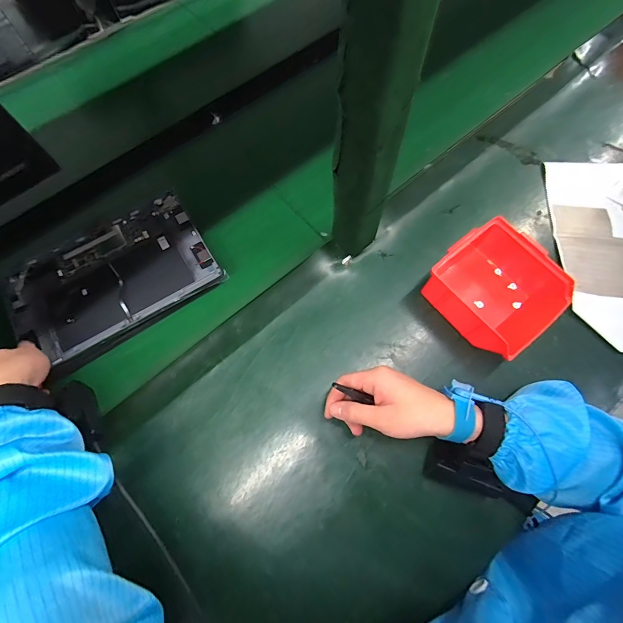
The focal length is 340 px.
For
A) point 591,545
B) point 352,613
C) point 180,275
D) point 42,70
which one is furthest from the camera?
point 42,70

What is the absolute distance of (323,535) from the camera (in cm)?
36.7

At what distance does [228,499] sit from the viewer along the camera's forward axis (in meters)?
0.375

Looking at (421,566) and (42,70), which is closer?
(421,566)

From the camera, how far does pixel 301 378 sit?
41.3 centimetres

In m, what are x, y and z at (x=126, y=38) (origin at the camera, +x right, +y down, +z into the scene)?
(-0.367, -0.540, 0.661)

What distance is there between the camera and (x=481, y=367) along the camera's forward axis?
0.430 metres

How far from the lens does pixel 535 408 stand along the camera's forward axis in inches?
13.83

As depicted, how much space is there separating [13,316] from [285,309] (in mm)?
347

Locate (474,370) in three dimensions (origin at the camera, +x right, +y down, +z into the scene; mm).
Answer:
(206, 74, 429)

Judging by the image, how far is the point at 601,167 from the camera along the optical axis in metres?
0.523

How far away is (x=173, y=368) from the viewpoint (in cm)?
43.0

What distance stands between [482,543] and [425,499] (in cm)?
7.7

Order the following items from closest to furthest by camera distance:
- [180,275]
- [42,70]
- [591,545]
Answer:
[591,545]
[180,275]
[42,70]

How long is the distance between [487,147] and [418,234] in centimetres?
20.2

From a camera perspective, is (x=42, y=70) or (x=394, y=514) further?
(x=42, y=70)

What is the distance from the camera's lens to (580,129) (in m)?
0.588

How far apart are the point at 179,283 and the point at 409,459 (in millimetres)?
355

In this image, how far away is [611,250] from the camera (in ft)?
1.599

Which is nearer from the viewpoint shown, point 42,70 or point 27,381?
point 27,381

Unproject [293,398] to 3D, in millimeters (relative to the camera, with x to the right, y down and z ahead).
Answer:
(-22, 104, 406)

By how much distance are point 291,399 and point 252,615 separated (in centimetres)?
21.5

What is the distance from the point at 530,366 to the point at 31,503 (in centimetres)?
52.2
